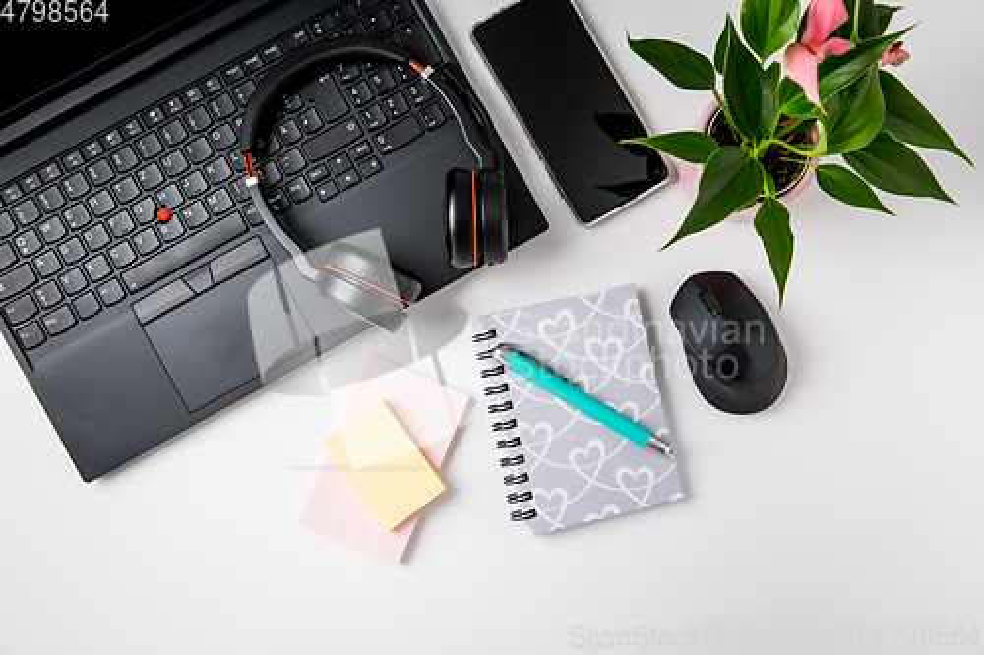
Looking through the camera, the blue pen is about 57.5 cm away.
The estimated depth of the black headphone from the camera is 52.9 cm.
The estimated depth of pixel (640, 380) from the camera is 58.6 cm.
